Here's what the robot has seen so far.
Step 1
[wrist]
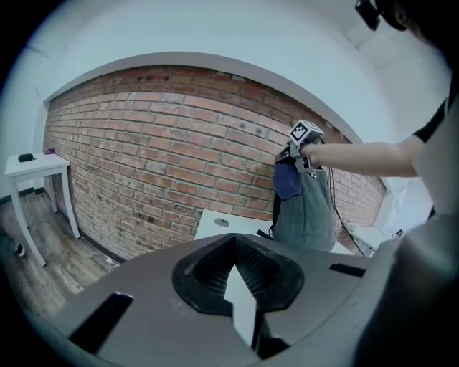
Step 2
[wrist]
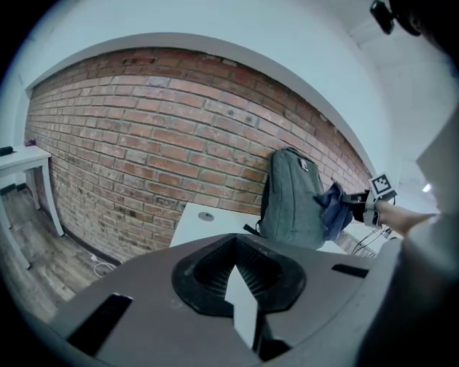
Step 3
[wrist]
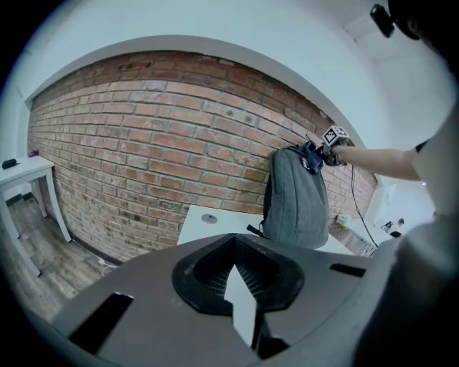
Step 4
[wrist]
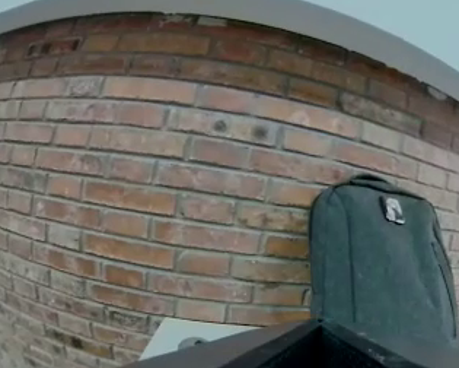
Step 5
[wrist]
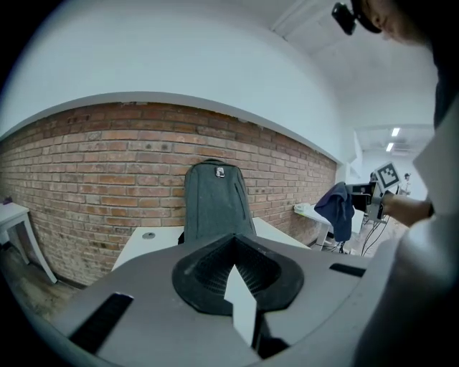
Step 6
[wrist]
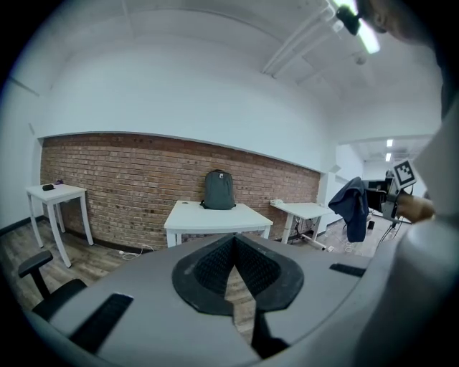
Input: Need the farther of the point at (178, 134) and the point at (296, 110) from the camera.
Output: the point at (296, 110)
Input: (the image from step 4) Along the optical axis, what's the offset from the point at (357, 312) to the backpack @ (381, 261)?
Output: ~3.9 centimetres
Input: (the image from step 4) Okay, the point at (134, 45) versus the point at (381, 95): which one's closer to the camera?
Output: the point at (381, 95)
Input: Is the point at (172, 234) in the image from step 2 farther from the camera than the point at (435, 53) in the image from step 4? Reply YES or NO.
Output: YES
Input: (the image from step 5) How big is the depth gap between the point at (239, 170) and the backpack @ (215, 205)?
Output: ~17.8 centimetres
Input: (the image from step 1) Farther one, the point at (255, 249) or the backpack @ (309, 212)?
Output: the backpack @ (309, 212)
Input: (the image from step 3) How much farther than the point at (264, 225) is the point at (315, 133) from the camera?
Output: ~13.1 centimetres
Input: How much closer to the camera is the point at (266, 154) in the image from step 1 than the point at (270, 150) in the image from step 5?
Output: 27.2 centimetres
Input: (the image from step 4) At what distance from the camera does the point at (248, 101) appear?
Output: ~47.2 centimetres
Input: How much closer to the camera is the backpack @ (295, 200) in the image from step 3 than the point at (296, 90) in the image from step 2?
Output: 7.2 centimetres
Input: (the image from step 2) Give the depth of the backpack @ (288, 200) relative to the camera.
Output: ~30.7 centimetres
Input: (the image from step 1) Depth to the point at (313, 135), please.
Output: ~26.7 centimetres
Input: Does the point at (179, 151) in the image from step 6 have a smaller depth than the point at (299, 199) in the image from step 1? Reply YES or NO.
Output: NO
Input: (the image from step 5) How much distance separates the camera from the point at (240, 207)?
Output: ~42.7 centimetres
